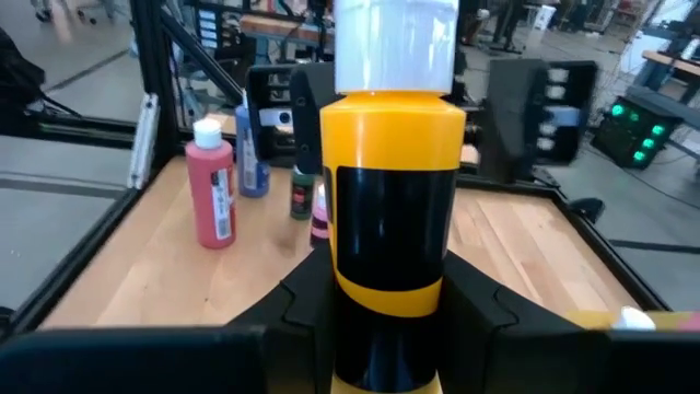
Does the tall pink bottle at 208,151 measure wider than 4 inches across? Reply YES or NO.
NO.
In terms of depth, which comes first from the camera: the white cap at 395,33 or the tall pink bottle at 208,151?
white cap
